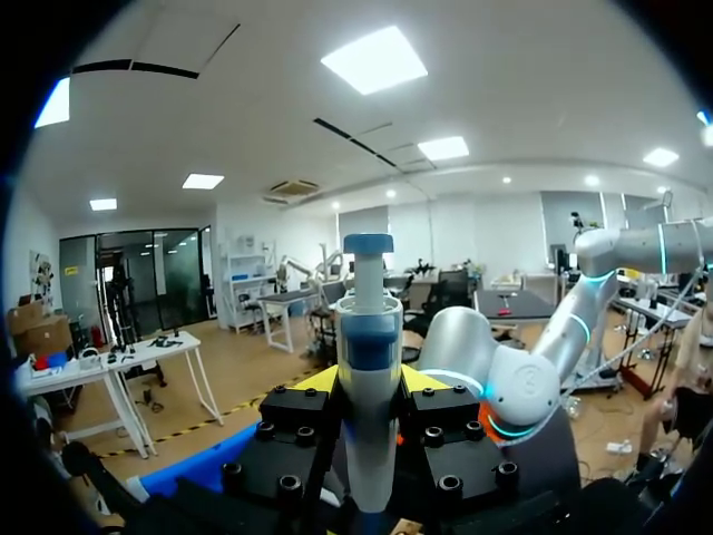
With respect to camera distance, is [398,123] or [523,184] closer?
[398,123]

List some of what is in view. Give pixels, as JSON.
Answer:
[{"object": "pipette", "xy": [368, 336]}]

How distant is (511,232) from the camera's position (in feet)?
14.061

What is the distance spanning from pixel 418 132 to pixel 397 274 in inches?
140.95

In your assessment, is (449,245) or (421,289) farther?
(449,245)

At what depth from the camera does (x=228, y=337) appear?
3.670 meters

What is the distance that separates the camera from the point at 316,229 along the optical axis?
20.130ft

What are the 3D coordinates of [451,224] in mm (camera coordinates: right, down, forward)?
(1848, -1199, 4882)

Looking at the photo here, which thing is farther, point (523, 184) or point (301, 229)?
point (301, 229)

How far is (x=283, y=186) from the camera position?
375.4cm

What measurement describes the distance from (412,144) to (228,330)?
4.547 m

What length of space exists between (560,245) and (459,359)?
5.380 meters

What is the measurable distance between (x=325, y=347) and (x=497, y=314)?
181.4cm

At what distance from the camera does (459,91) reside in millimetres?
1450

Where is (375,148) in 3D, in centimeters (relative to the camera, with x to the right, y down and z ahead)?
(10.7, -167.5, 271.3)

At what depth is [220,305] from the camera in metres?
4.241

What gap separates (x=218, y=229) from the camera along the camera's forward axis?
3.986 m

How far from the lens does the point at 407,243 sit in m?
5.470
